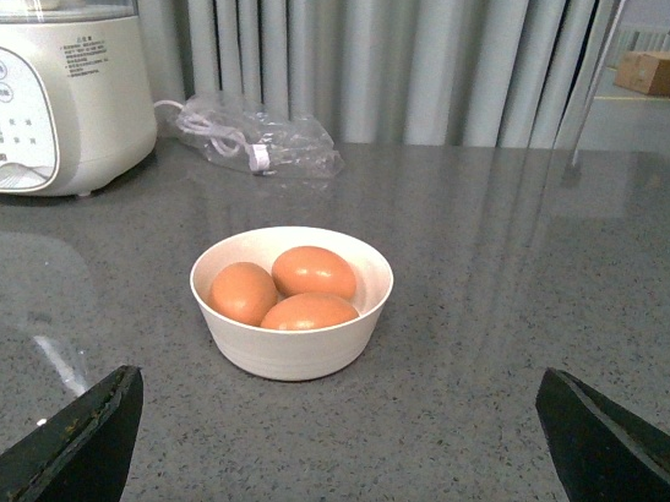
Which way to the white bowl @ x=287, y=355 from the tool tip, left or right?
Left
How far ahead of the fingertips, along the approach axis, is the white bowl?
Approximately 12.5 cm
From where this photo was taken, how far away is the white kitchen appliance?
Approximately 42.5 cm
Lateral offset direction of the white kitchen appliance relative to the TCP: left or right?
Left
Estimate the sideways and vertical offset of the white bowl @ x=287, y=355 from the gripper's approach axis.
1.1 cm left; 9.7 cm down
